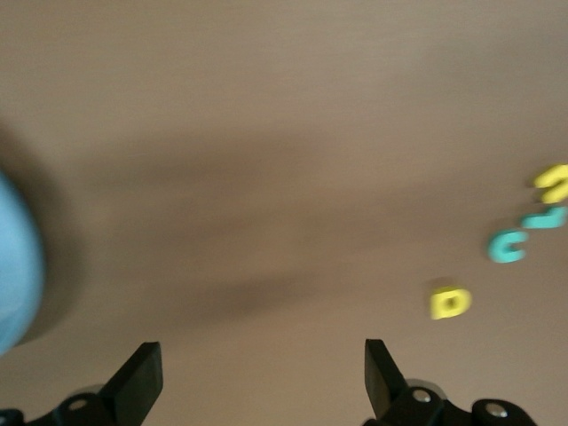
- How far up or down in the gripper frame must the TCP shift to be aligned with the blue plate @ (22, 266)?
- You'd move 0.025 m up.
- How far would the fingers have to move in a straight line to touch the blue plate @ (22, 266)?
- 0.173 m from the fingertips.
